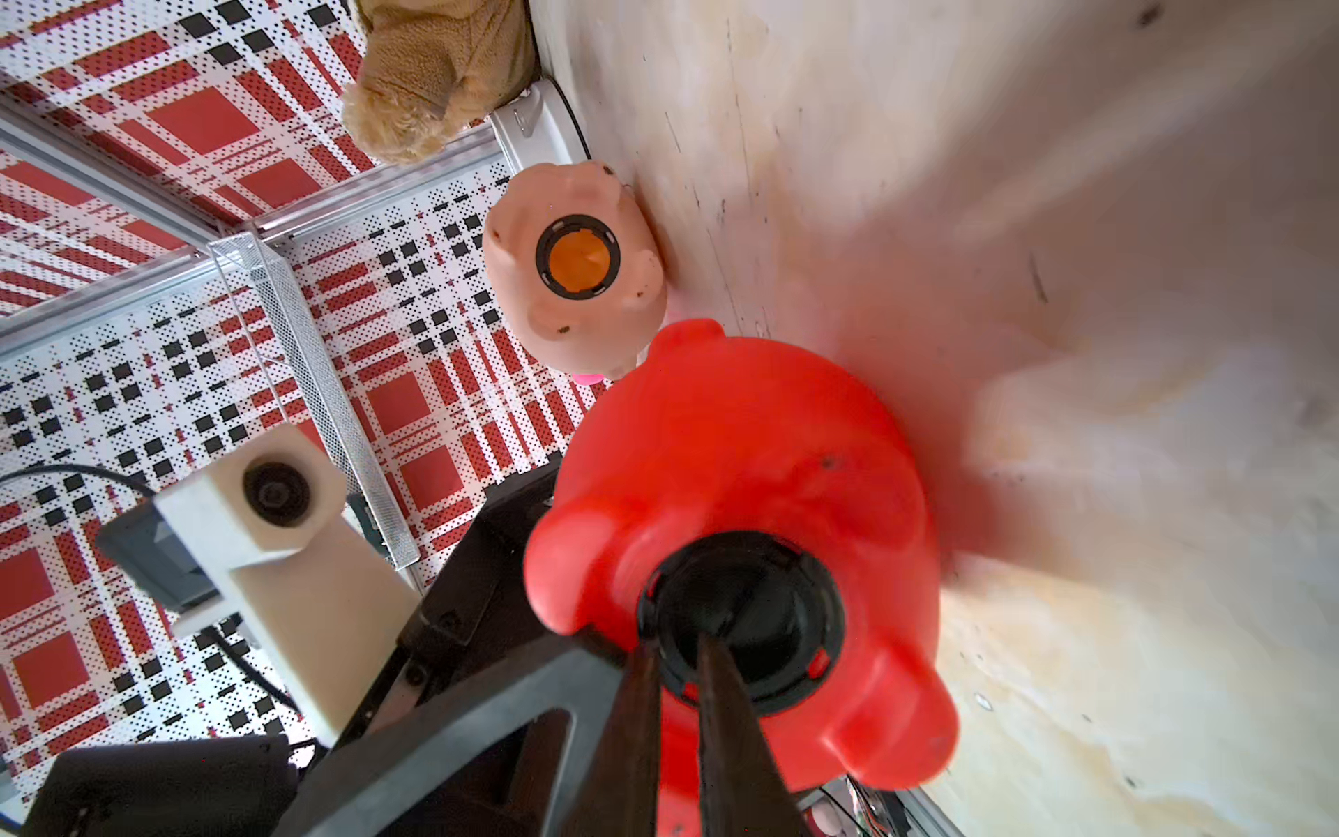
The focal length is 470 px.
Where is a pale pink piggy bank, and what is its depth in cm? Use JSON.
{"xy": [569, 245], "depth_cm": 25.5}
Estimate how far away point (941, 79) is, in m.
0.08
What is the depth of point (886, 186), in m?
0.10
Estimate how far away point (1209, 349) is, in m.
0.06
